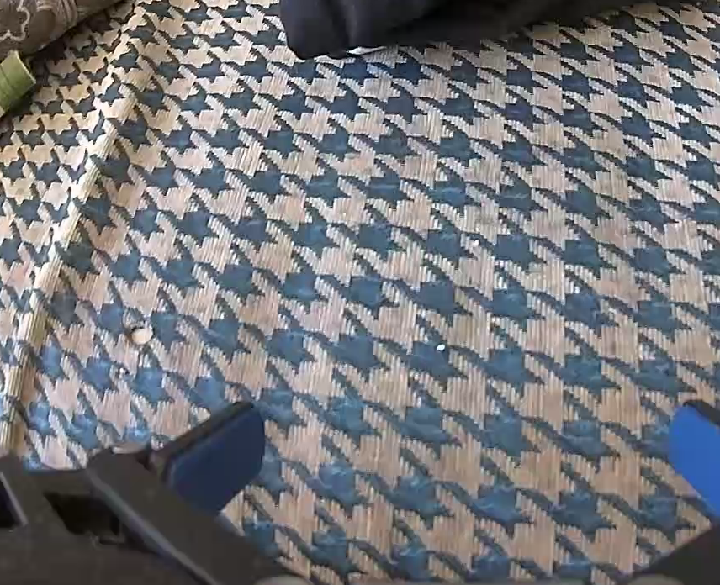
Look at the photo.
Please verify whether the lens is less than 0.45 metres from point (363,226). yep
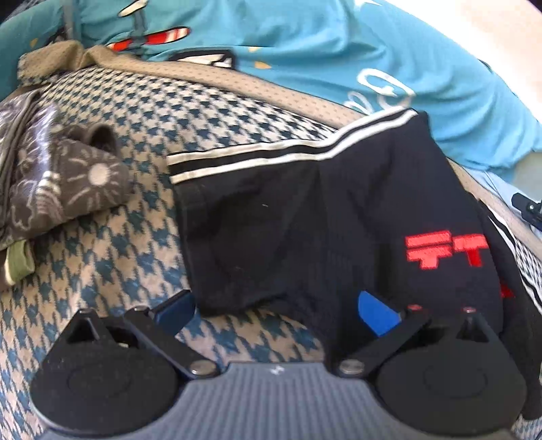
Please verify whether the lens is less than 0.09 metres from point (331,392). yep
